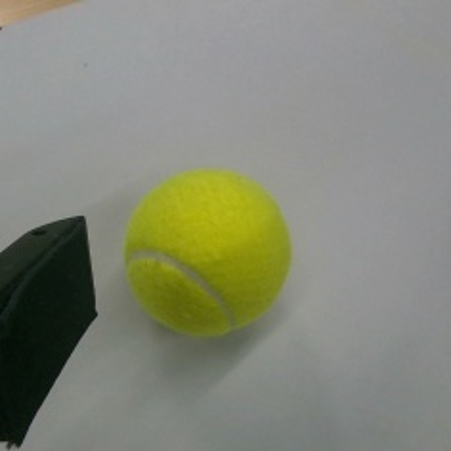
**Ignore everything else; how wide is the ball seen at (207,253)? (Unit: mm) Just the number.**
61

**Depth of the ball seen at (207,253) from the viewer? (Unit: mm) Just the number.**
138

